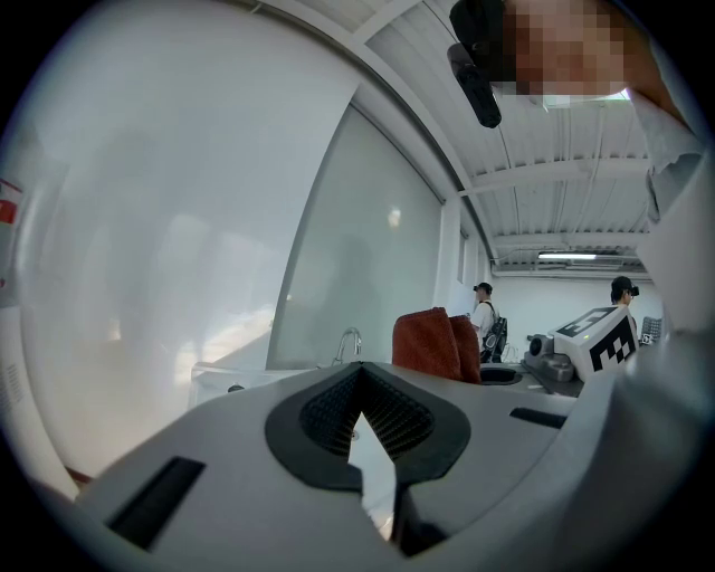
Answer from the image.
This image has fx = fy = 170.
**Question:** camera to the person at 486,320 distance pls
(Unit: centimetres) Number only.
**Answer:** 177.2

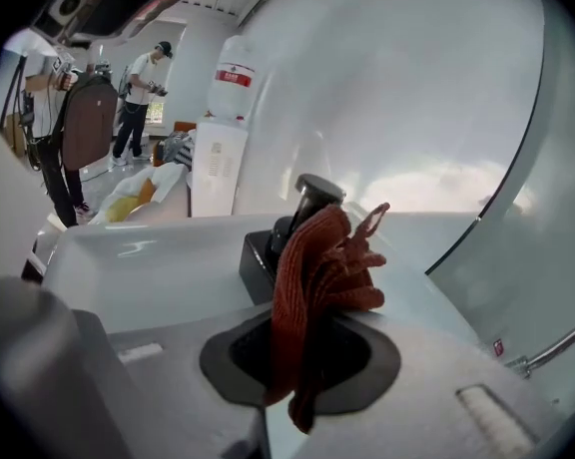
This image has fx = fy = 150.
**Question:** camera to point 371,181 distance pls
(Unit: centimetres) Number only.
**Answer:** 30.9

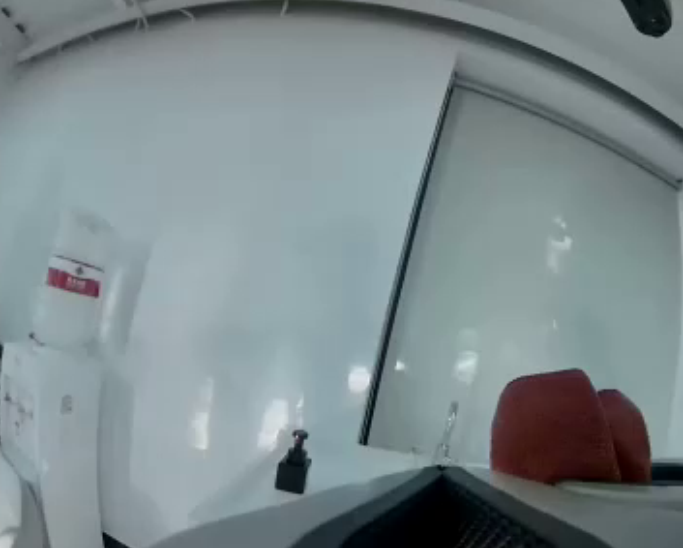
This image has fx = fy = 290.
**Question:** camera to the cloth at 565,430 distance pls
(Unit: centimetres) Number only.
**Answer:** 9.8

